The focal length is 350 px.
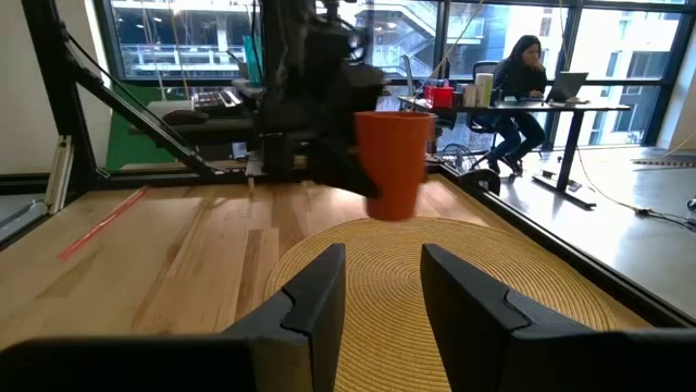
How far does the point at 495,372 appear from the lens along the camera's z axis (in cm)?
6.2

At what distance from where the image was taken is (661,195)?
303.2cm

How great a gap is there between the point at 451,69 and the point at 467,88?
4.674 ft

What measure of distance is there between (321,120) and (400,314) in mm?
226

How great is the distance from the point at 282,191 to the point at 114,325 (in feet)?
1.25

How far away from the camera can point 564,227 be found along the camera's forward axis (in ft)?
8.08

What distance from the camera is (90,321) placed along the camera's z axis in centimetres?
33.8

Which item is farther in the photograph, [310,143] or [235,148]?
[235,148]

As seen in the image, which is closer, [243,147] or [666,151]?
[243,147]

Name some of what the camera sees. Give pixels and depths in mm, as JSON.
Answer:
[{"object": "table", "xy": [489, 107], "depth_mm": 2392}]

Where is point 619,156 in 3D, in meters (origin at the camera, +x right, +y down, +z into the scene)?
(3.137, -0.496, 4.161)

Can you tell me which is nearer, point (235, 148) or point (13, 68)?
point (235, 148)

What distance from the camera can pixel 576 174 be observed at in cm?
351.3

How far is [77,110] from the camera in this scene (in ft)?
2.02

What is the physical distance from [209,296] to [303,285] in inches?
13.62

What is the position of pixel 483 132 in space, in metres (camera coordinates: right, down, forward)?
(1.250, -0.641, 3.445)

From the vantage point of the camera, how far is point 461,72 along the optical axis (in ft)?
12.05

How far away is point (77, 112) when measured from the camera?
2.024 feet
